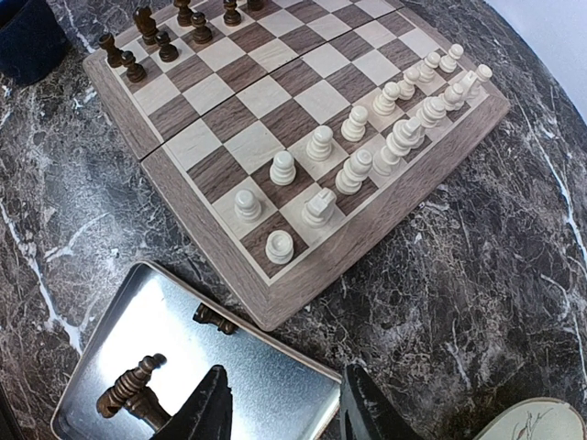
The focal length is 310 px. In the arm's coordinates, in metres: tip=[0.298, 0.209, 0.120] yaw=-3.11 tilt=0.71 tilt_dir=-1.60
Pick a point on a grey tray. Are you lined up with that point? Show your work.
Grey tray: pixel (284, 393)
Where the gripper would land if lowered straight down: (279, 343)
Error right in the picture ≈ 0.004 m
Error up in the picture ≈ -0.037 m
Picture right, in the arm's axes = (cos(yaw), sin(yaw)) = (cos(-3.11), sin(-3.11)) = (-1.000, -0.032)
Picture up, in the arm's axes = (-sin(yaw), cos(yaw)) = (0.032, -1.000)
Move = error right * picture right + error up * picture up = 0.004 * (-1.000, -0.032) + (-0.037) * (0.032, -1.000) = (-0.005, 0.037) m
New position = tip + move = (0.298, 0.209) + (-0.005, 0.037) = (0.293, 0.246) m
Length of the move = sqrt((-0.005)^2 + 0.037^2) = 0.037 m
Lined up (within 0.02 m)? 0.037 >= 0.02, so no
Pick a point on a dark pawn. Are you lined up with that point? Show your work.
Dark pawn: pixel (135, 71)
Where the gripper would land if lowered straight down: (279, 343)
Error right in the picture ≈ -0.116 m
Error up in the picture ≈ 0.195 m
Picture right, in the arm's axes = (cos(yaw), sin(yaw)) = (cos(-3.11), sin(-3.11)) = (-1.000, -0.032)
Picture up, in the arm's axes = (-sin(yaw), cos(yaw)) = (0.032, -1.000)
Move = error right * picture right + error up * picture up = -0.116 * (-1.000, -0.032) + 0.195 * (0.032, -1.000) = (0.122, -0.191) m
New position = tip + move = (0.298, 0.209) + (0.122, -0.191) = (0.420, 0.018) m
Length of the move = sqrt(0.122^2 + (-0.191)^2) = 0.227 m
Lined up (within 0.02 m)? 0.227 >= 0.02, so no
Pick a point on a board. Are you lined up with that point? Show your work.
Board: pixel (243, 96)
Where the gripper would land if lowered straight down: (279, 343)
Error right in the picture ≈ -0.027 m
Error up in the picture ≈ 0.169 m
Picture right, in the arm's axes = (cos(yaw), sin(yaw)) = (cos(-3.11), sin(-3.11)) = (-1.000, -0.032)
Picture up, in the arm's axes = (-sin(yaw), cos(yaw)) = (0.032, -1.000)
Move = error right * picture right + error up * picture up = -0.027 * (-1.000, -0.032) + 0.169 * (0.032, -1.000) = (0.032, -0.168) m
New position = tip + move = (0.298, 0.209) + (0.032, -0.168) = (0.330, 0.041) m
Length of the move = sqrt(0.032^2 + (-0.168)^2) = 0.171 m
Lined up (within 0.02 m)? 0.171 >= 0.02, so no
